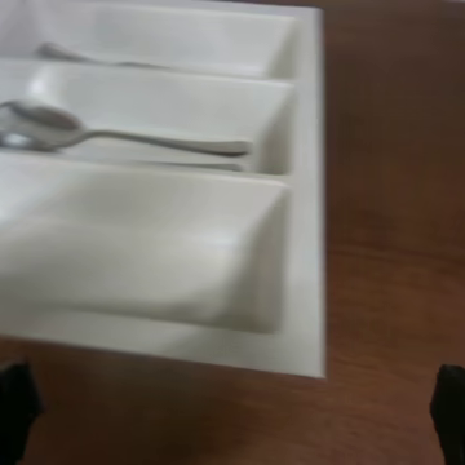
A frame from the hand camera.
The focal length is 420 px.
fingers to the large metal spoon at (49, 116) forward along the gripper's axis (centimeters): 26.0
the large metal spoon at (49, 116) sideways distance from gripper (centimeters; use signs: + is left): 14.1
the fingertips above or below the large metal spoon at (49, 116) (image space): below
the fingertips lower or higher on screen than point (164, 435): higher
